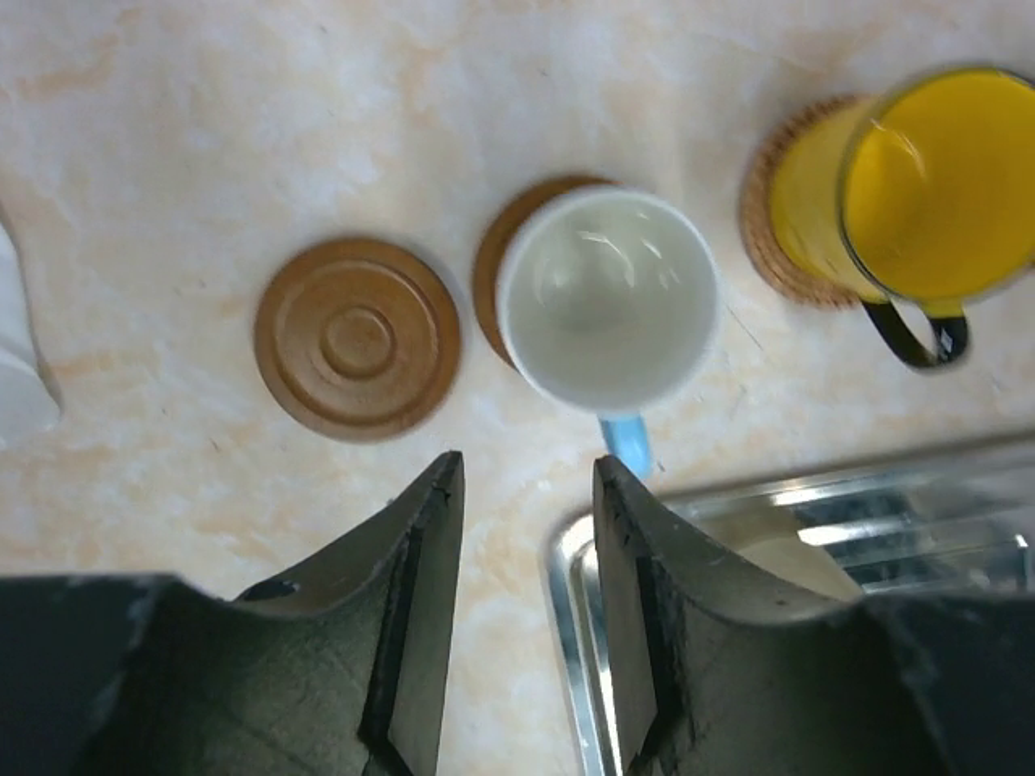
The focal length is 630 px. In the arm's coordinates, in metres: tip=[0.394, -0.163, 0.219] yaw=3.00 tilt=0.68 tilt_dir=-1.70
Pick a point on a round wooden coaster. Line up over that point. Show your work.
Round wooden coaster: pixel (358, 324)
Going straight down, the gripper lands at: (534, 396)
Error right in the image ≈ -0.094 m
Error up in the image ≈ 0.018 m
Image right, in the arm's axes = (cos(yaw), sin(yaw)) = (cos(3.00), sin(3.00)) = (-0.990, 0.141)
Image up, in the arm's axes = (-sin(yaw), cos(yaw)) = (-0.141, -0.990)
Move = error right · image right + error up · image up = -0.094 · (-0.990, 0.141) + 0.018 · (-0.141, -0.990) = (0.091, -0.031) m
New position = tip + move = (0.394, -0.163) + (0.091, -0.031) = (0.485, -0.194) m
Length of the move = √(0.091² + (-0.031)²) = 0.096 m
Lined up before moving (within 0.02 m)? 0.096 ≥ 0.02, so no
